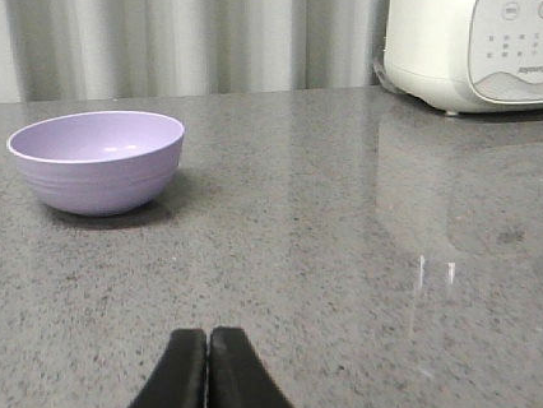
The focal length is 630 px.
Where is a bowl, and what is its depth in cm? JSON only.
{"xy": [96, 163], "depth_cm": 42.2}
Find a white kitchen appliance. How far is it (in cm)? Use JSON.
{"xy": [500, 26], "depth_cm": 61.6}
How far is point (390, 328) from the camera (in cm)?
33.2
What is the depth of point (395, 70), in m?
0.744
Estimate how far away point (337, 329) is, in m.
0.333
